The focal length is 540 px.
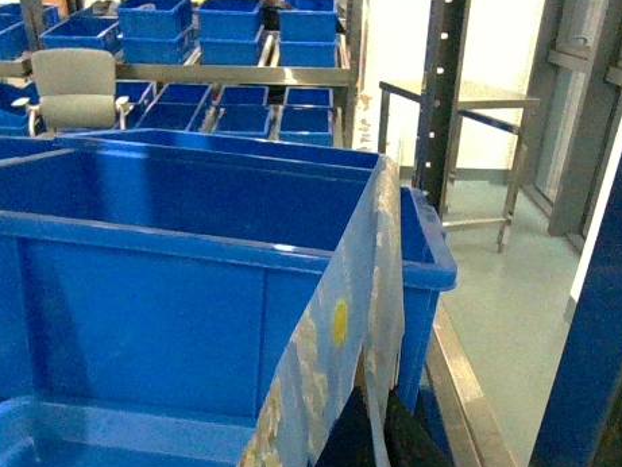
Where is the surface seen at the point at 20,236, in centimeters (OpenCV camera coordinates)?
(-21.1, 0.3, 39.9)

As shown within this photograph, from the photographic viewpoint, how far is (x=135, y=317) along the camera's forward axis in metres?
0.412

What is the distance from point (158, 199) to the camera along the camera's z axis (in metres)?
0.741

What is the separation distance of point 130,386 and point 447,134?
603 millimetres

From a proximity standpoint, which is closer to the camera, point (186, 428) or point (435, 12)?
point (186, 428)

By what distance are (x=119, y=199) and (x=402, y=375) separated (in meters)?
0.496

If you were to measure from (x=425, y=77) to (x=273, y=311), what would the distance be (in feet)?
1.800

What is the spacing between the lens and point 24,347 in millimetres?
430

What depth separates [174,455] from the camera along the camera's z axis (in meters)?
0.416

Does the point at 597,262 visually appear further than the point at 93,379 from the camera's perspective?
No

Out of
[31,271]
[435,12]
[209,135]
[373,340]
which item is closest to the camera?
[373,340]

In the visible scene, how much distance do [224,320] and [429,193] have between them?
21.02 inches

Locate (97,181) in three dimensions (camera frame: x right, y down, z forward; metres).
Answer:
(-0.286, -0.069, 0.745)

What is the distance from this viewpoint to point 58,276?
40.8cm

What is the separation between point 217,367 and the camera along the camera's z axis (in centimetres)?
41.7

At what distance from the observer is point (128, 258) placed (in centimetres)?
39.9

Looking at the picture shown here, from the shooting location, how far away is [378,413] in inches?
3.28

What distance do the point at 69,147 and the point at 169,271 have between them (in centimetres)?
42.9

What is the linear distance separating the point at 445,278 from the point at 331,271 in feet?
0.843

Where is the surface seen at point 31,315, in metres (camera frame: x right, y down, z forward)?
(-0.215, 0.063, 0.419)

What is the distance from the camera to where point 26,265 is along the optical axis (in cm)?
40.8

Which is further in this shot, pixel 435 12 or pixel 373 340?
pixel 435 12

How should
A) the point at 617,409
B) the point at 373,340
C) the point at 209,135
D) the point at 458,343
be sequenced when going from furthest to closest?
the point at 209,135, the point at 458,343, the point at 617,409, the point at 373,340
